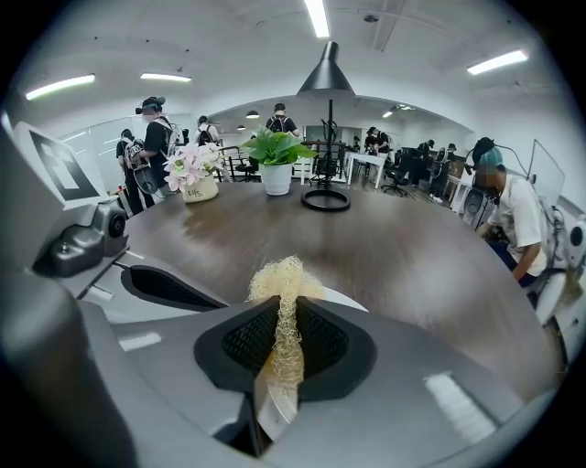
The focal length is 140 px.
### distance camera point 286,340
[centimetres] Number only.
10.0

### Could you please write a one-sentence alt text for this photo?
A wide-angle view from a gripper over a brown table with potted plants and a black lamp, with several people in the room behind.

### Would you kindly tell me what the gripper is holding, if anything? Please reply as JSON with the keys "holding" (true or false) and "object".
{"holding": true, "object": "a pale yellow, curly, mesh-like bundle"}

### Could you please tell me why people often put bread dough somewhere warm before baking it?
Warmth helps the yeast work faster, so the dough rises well before it is baked.

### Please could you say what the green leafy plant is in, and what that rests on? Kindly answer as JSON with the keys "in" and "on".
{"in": "white pot", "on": "brown table"}

